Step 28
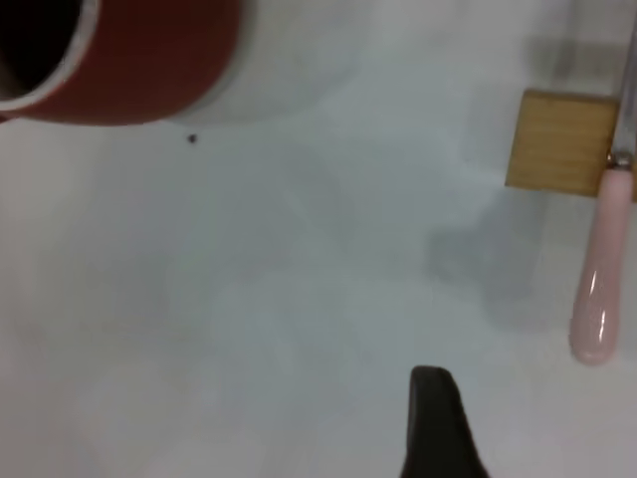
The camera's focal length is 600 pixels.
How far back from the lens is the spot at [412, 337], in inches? approx. 10.0 inches
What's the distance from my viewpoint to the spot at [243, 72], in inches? approx. 9.9 inches
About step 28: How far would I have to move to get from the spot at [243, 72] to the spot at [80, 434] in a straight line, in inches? approx. 8.2 inches
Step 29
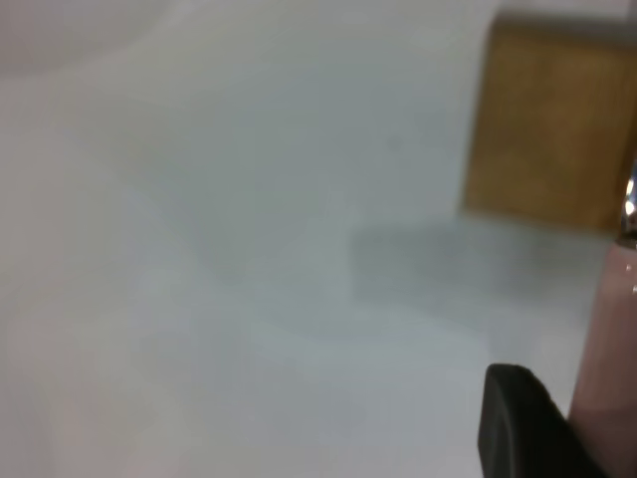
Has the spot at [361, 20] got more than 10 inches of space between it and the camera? no
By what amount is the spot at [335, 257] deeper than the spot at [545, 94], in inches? approx. 2.5 inches
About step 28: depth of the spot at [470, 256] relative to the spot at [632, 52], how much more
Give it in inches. approx. 1.7 inches
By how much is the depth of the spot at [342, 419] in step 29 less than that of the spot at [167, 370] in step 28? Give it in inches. 4.3 inches
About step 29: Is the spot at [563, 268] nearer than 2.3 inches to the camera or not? no
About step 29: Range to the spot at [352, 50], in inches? approx. 5.3 inches
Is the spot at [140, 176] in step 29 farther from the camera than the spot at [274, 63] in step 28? no
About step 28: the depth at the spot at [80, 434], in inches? approx. 12.8 inches
